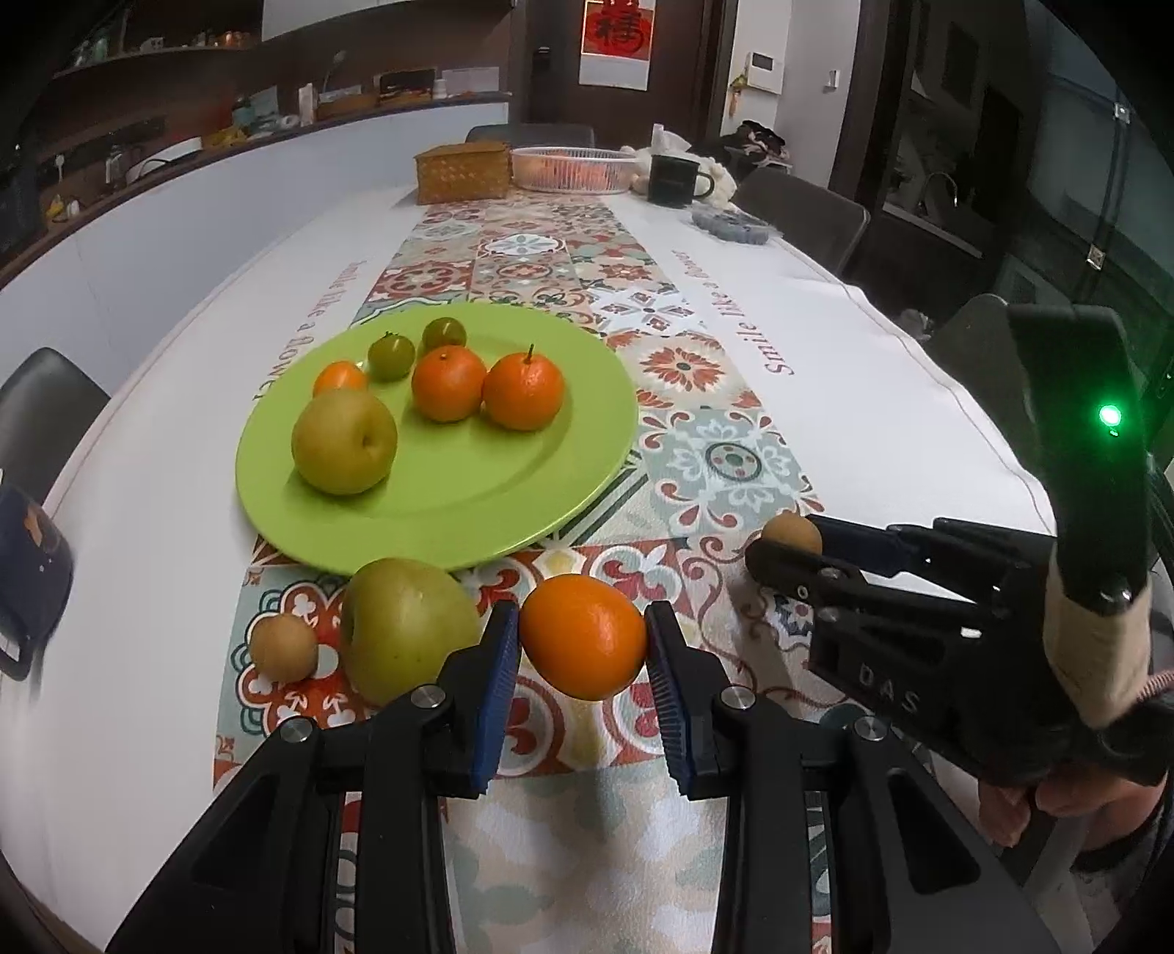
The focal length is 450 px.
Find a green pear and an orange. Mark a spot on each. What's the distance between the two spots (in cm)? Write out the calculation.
Green pear: at (403, 635), depth ≈ 11.5 cm
Orange: at (583, 635), depth ≈ 10.3 cm
Difference across the image ≈ 5.0 cm
Depth difference = 11.5 − 10.3 = 1.2 cm
Total distance = √(difference across the image² + depth difference²) = √(5.0² + 1.2²) = 5.1 cm
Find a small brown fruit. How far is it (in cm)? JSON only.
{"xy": [282, 647], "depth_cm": 12.8}
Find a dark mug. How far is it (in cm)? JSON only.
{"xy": [675, 180], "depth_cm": 63.0}
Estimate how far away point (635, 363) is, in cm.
29.1
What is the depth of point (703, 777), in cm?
6.4
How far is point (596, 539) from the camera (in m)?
0.195
